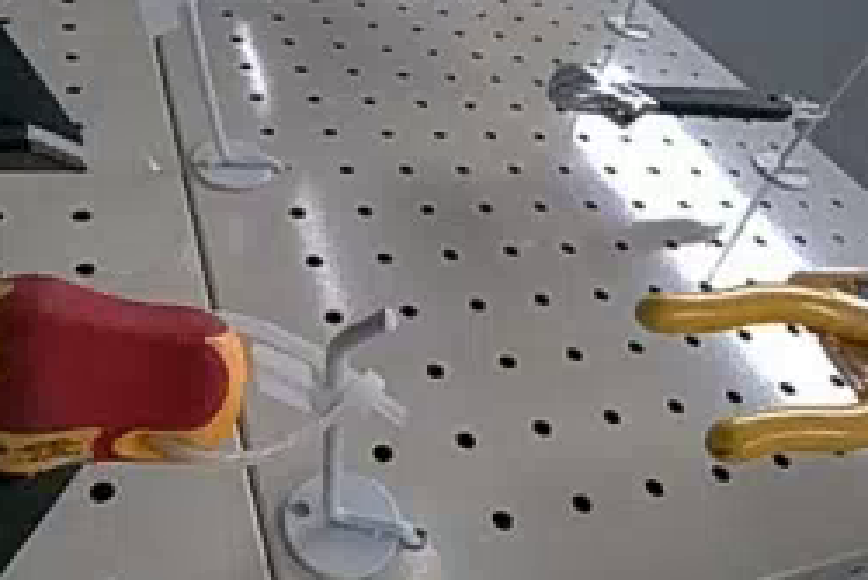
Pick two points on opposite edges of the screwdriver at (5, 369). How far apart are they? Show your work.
Actual size ≈ 3.0 cm
Endpoints: (5, 279), (5, 470)
Apparent size = 470 − 279 = 191 px
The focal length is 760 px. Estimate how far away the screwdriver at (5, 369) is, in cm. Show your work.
Depth = focal length × actual size ÷ apparent size = 760 × 3.0 ÷ 191 = 11.9 cm
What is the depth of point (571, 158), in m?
0.393
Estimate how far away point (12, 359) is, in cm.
11.5
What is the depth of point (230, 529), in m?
0.204
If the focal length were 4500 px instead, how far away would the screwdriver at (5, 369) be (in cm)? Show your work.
Depth = focal length × actual size ÷ apparent size = 4500 × 3.0 ÷ 191 = 70.7 cm
